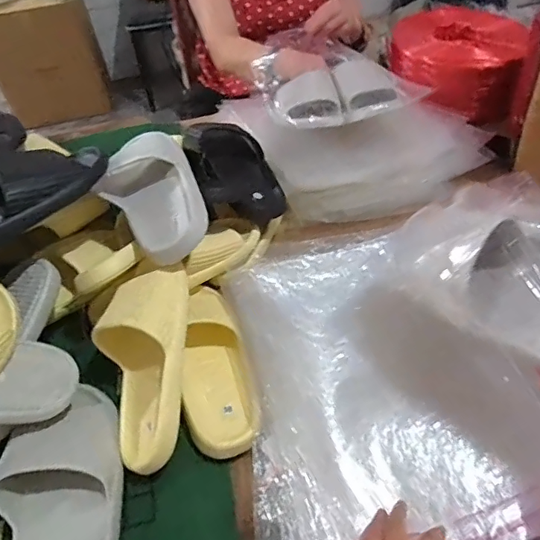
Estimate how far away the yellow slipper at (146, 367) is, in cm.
55.4
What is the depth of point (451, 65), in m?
0.92
